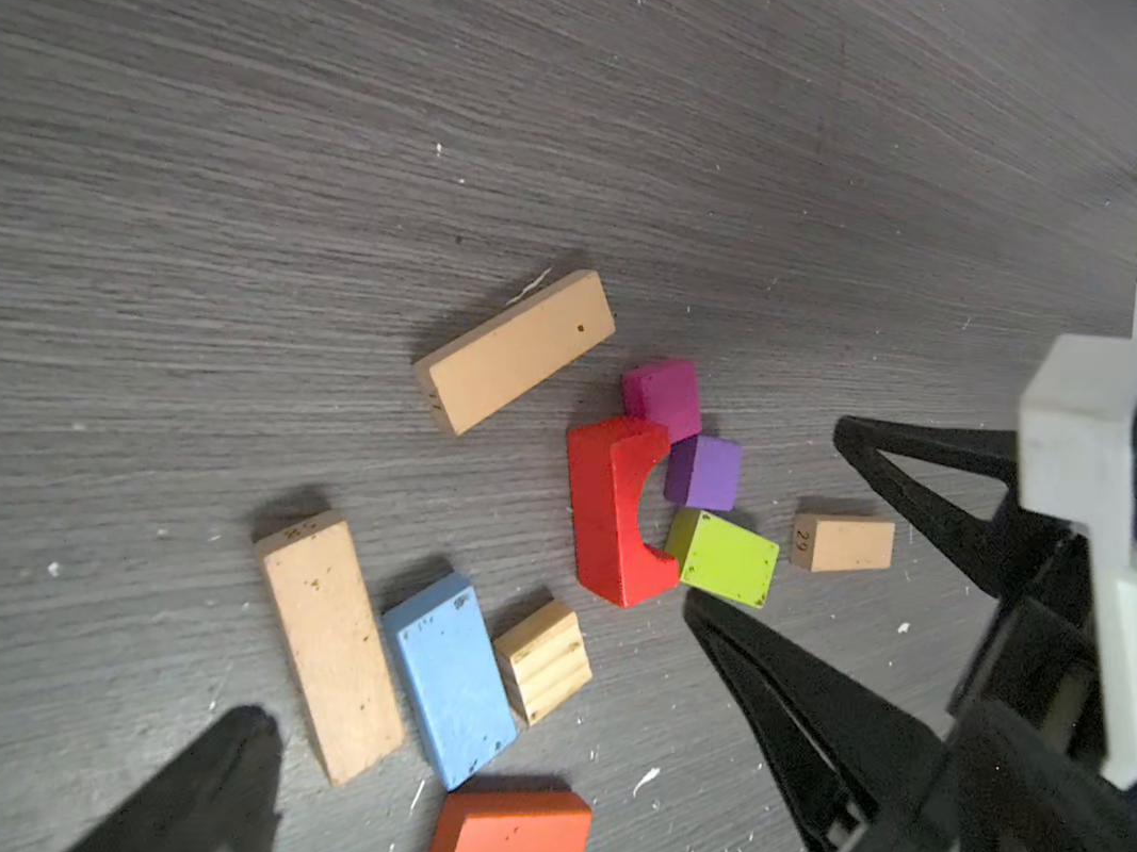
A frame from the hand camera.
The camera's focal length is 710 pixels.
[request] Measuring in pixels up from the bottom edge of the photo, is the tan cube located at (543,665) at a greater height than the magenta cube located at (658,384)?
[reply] No.
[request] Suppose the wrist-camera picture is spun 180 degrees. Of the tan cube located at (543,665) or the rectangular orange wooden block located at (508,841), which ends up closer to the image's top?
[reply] The rectangular orange wooden block.
